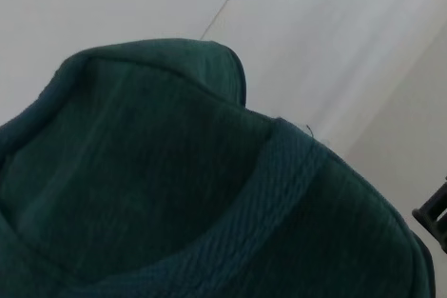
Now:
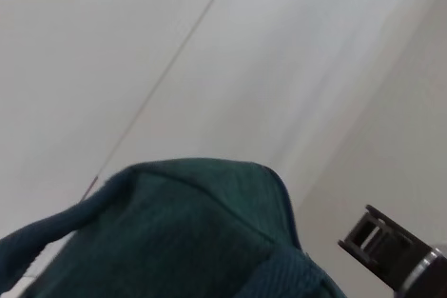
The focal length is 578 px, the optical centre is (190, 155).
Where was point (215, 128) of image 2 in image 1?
[268, 67]
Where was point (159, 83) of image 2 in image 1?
[215, 17]
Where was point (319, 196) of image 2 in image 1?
[368, 143]
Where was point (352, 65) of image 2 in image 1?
[413, 5]
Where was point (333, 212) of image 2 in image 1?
[382, 160]
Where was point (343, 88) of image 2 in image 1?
[402, 30]
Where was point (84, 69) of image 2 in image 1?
out of view
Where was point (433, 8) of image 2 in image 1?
out of view
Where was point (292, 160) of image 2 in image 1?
[344, 104]
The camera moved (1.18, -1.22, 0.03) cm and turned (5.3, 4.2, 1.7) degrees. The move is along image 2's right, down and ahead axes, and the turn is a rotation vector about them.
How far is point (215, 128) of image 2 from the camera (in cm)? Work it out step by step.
Match in image 1: (268, 67)
Lens distortion: small
With the camera's turn undone = (268, 67) rotated by (-5.3, -4.2, -1.7) degrees = (223, 120)
Parallax in x = 223 - 215 = 8 px, too small to triangulate
Depth ≈ 87.4 cm
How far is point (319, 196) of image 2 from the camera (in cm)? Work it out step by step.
Match in image 1: (368, 143)
Lens distortion: small
With the camera's turn undone = (368, 143) rotated by (-5.3, -4.2, -1.7) degrees = (323, 192)
Parallax in x = 323 - 319 = 4 px, too small to triangulate
Depth ≈ 165.2 cm
